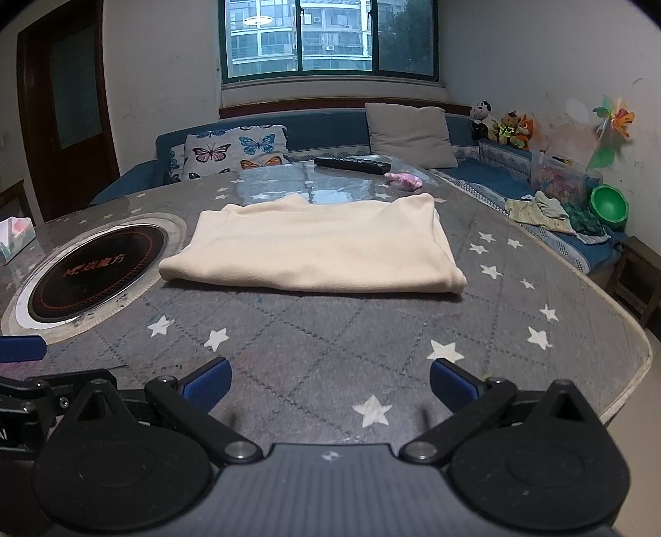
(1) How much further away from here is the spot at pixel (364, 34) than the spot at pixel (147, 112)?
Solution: ~0.56 meters
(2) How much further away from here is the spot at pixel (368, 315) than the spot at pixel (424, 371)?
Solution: ~0.05 meters
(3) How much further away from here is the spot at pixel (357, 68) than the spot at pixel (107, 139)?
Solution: ~0.77 meters
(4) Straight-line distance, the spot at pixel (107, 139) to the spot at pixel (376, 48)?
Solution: ~2.39 meters
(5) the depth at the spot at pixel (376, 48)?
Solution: ~2.19 meters
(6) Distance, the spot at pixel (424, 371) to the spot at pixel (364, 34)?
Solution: ~3.05 meters
